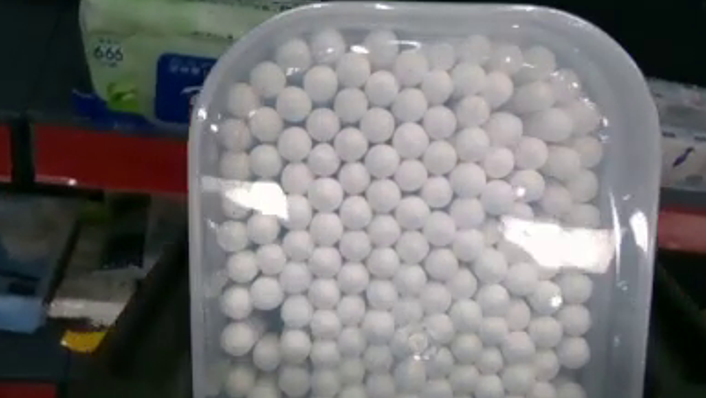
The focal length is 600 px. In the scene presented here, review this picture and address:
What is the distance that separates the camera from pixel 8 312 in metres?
0.680

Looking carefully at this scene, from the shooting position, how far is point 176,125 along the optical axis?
1.225ft

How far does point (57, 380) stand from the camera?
0.676 m

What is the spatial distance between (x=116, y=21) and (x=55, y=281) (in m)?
0.513

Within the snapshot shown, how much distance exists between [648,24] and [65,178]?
67.3cm

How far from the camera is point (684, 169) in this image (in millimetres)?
494

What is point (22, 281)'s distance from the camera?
0.700m

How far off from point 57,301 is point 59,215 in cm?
12.9

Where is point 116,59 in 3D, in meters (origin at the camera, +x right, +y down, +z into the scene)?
(-0.132, -0.077, 0.331)

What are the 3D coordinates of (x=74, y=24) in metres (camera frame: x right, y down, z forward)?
(-0.209, -0.129, 0.446)

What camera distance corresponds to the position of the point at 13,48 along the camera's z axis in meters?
0.412

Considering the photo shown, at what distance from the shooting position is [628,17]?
72.1 centimetres

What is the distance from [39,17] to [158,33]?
0.598 ft

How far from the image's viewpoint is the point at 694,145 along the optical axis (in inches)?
18.90

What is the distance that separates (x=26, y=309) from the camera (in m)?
0.683

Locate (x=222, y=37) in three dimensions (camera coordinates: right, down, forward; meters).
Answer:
(-0.072, -0.088, 0.330)

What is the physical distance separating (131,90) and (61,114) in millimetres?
60
